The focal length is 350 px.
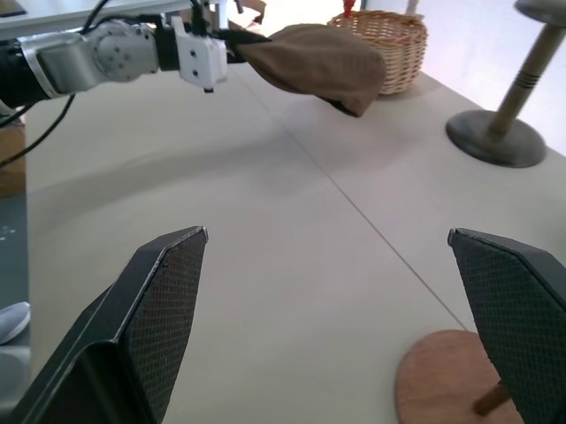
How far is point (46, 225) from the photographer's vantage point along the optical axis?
1.392 ft

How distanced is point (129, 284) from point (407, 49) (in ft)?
2.278

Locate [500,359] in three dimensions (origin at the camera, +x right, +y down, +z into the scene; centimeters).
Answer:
(5.0, 3.4, 7.8)

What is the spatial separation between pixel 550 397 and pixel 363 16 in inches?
30.99

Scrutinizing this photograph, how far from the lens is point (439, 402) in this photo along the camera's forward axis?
29.6 cm

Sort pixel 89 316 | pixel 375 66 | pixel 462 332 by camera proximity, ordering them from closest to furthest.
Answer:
1. pixel 89 316
2. pixel 462 332
3. pixel 375 66

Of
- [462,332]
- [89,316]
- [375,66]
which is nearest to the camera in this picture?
[89,316]

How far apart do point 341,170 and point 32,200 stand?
1.400 feet

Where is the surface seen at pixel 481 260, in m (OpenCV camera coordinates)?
(0.051, 0.012, 0.087)

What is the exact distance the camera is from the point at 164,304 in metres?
0.071

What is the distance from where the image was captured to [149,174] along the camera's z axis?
493mm

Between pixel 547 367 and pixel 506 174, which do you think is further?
pixel 506 174

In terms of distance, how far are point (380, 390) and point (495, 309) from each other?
27.1cm

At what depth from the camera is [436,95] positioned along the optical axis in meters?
0.713

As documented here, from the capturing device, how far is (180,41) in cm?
37.7

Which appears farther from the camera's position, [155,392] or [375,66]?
[375,66]

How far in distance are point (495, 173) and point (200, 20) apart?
1.573 feet

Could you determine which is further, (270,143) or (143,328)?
(270,143)

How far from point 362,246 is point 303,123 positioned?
0.929 ft

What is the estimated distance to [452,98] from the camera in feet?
2.324

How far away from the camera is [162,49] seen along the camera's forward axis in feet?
1.268

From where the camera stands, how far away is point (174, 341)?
0.077m

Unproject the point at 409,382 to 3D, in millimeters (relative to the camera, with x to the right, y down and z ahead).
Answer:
(116, 152, 306)
